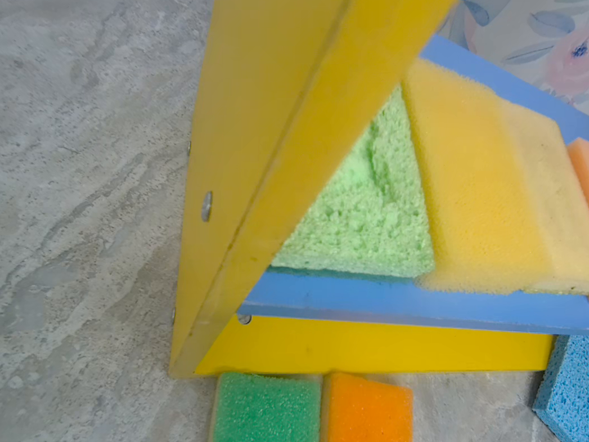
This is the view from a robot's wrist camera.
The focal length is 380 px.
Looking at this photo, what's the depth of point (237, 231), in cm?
9.6
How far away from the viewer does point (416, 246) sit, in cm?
14.9
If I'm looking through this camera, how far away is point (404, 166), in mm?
165
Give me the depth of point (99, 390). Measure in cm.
23.2
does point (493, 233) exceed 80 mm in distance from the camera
Yes.
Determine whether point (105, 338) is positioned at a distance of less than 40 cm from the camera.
Yes.
